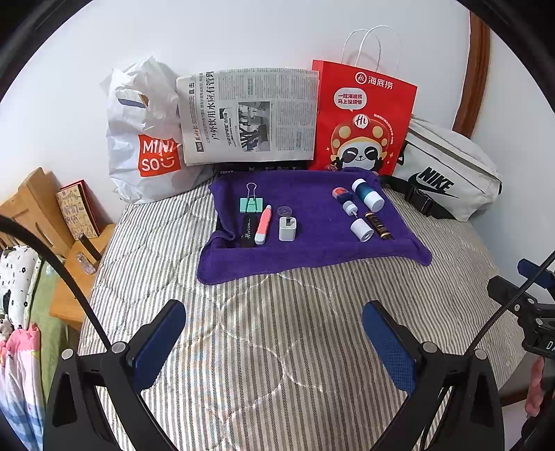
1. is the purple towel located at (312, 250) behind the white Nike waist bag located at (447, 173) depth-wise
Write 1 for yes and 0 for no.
0
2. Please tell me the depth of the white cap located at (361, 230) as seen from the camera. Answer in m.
Roughly 0.336 m
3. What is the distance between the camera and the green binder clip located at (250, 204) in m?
Roughly 0.385 m
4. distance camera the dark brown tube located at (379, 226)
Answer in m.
Roughly 0.361 m
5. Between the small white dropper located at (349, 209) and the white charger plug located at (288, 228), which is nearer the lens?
The white charger plug
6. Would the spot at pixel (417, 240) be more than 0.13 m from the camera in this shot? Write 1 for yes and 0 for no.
1
